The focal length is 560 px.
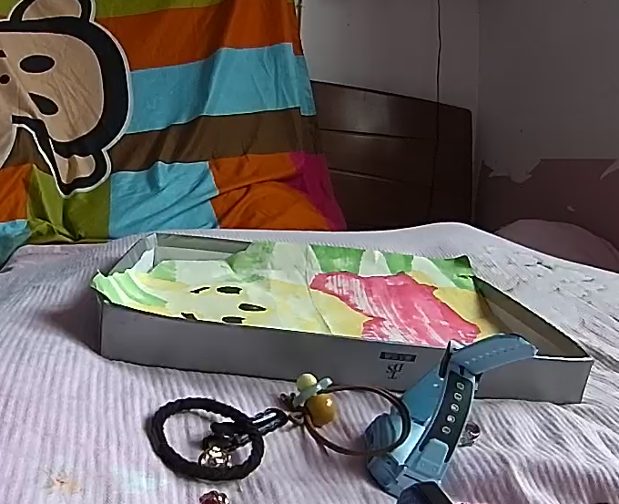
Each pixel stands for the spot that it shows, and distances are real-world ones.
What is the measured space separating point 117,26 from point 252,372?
1543 millimetres

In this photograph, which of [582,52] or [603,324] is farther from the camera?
[582,52]

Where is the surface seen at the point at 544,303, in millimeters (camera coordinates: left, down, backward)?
(-257, 46, -567)

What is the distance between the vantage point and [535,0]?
1.697m

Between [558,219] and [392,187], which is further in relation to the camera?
[392,187]

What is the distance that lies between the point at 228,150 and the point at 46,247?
23.28 inches

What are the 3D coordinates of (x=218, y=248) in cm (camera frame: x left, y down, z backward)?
(9.1, -0.4, -55.8)

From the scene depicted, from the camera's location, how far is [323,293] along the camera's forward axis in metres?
0.532

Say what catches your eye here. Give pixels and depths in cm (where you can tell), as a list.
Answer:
- black hair tie (203, 436)
- yellow bead (321, 413): 29.6 cm
- light blue watch (421, 422)

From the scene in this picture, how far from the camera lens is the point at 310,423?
11.40 inches

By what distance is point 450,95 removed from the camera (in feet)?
6.543

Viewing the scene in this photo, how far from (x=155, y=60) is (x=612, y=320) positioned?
1448 mm

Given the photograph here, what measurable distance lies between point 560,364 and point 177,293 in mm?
311

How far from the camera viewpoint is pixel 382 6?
1913 millimetres

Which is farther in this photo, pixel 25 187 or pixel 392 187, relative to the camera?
pixel 392 187

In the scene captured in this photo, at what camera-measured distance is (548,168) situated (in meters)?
1.665

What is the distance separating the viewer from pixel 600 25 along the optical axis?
1.399m

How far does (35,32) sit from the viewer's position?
1422 millimetres
